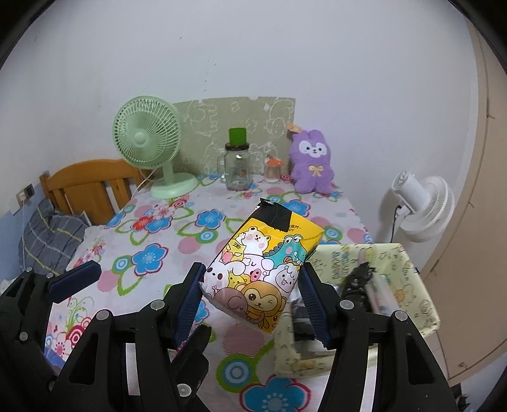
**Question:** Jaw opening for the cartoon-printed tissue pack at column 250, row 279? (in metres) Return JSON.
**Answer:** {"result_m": 0.044}

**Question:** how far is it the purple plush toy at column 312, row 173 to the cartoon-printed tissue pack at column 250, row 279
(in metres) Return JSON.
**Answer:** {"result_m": 0.506}

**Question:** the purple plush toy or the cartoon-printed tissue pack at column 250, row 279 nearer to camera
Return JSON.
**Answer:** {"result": "cartoon-printed tissue pack"}

